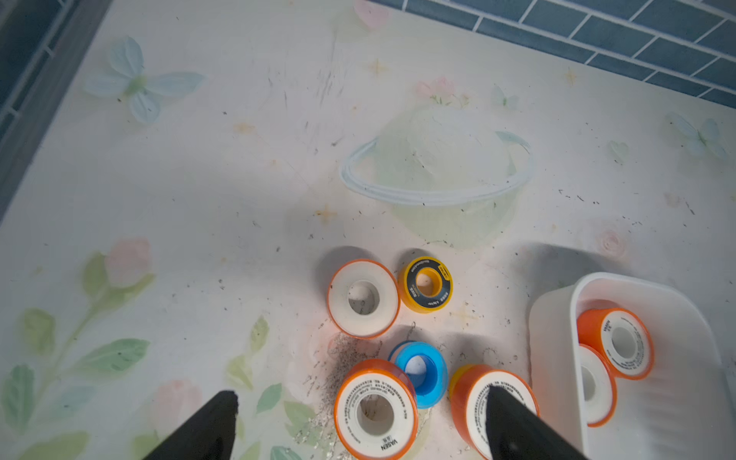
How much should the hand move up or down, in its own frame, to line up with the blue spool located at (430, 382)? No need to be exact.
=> down: 5 in
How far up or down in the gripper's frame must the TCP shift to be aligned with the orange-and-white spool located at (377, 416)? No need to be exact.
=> down: 6 in
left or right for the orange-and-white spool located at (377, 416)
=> right
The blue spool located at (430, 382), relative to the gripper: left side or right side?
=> right
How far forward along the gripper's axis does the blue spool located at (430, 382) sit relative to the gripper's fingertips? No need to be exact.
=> 4 in
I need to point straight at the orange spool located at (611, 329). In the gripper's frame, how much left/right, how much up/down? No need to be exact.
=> right: 11 in; down: 5 in
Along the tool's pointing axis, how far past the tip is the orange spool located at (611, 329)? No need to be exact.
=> 6 in
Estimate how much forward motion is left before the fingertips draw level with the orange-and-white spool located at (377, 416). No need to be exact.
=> 3 in
